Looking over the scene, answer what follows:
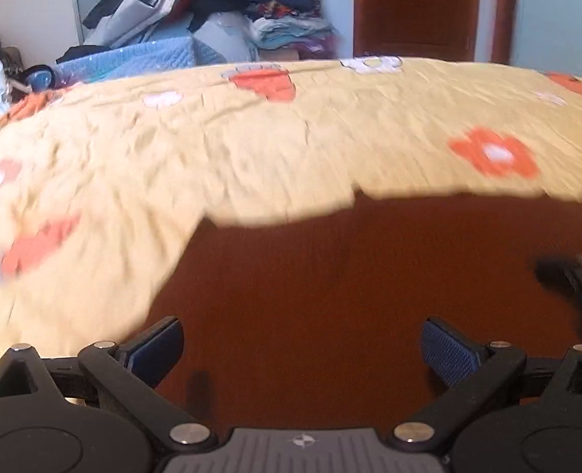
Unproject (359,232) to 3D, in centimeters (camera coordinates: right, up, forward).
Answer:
(4.5, 0.2, 25.3)

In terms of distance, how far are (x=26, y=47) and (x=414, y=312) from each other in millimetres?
2909

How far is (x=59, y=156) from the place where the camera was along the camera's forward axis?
1.264 feet

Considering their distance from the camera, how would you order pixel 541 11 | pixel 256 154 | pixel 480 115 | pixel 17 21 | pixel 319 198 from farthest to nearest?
pixel 17 21
pixel 541 11
pixel 480 115
pixel 256 154
pixel 319 198

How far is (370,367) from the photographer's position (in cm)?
17.6

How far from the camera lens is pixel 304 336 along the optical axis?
0.631 ft

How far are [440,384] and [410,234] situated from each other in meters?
0.111

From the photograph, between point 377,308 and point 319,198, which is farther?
point 319,198

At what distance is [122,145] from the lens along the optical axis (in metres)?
0.385

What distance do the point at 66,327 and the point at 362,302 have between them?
18.0 centimetres

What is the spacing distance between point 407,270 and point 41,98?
700mm

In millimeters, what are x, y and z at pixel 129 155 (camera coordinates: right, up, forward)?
(-167, 83, 365)

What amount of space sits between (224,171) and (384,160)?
0.472 ft

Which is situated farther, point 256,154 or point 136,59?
point 136,59

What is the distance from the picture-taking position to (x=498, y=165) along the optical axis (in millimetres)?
325

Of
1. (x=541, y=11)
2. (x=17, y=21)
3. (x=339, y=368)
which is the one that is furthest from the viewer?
(x=17, y=21)

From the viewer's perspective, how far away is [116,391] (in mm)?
74

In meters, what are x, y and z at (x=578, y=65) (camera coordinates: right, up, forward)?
(0.926, 0.554, 0.886)

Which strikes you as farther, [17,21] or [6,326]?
[17,21]

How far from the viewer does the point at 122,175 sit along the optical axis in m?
0.336

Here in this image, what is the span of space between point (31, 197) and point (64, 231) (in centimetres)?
9.4

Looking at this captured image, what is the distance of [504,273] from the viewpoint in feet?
0.707

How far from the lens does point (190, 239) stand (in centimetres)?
25.8
